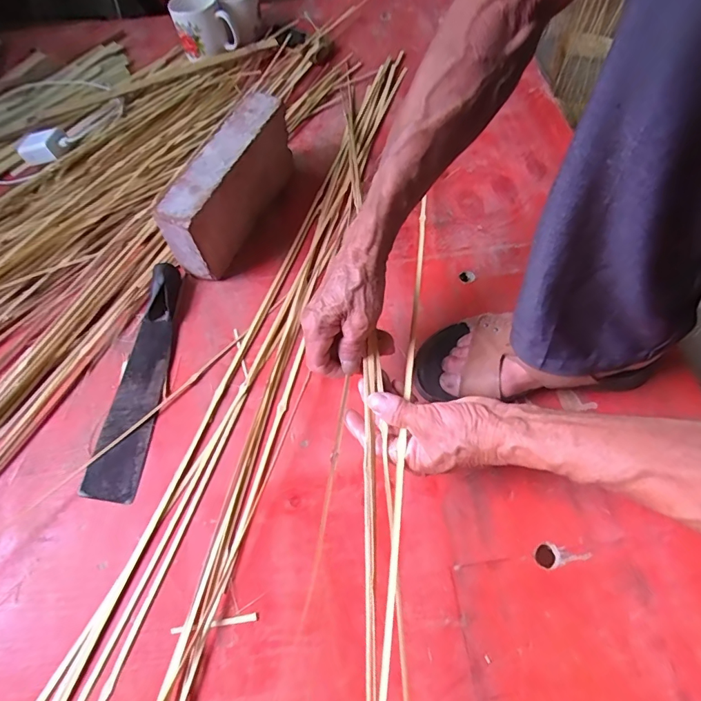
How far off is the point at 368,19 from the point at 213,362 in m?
0.727

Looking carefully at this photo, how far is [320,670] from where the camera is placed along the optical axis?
1.269 ft

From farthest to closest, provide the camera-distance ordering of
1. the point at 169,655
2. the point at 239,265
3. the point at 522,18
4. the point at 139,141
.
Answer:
the point at 139,141
the point at 239,265
the point at 169,655
the point at 522,18

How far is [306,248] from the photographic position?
0.583 m

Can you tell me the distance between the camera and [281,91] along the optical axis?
2.314ft

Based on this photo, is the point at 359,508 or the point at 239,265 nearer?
the point at 359,508

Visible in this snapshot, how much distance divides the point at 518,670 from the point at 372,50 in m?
0.923

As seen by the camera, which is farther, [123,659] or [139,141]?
[139,141]

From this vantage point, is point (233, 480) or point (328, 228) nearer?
point (233, 480)

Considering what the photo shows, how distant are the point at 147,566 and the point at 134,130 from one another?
61.1cm

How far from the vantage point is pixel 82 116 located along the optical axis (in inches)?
28.02

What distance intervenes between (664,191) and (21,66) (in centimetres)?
105.8

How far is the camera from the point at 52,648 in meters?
0.394

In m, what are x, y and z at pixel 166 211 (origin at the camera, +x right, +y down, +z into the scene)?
(-0.200, -0.151, 0.478)

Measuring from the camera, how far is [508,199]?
626 mm

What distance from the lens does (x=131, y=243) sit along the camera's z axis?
1.920 ft

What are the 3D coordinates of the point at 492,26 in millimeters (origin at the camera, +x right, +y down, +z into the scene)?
(109, -250, 340)

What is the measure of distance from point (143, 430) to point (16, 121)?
616mm

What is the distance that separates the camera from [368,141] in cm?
67.1

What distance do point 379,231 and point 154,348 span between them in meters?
0.304

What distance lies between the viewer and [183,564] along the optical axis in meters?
0.422

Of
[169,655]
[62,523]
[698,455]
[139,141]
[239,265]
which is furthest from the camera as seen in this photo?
[139,141]

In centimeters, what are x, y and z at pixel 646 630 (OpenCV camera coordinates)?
(26.5, 25.1, 39.5)
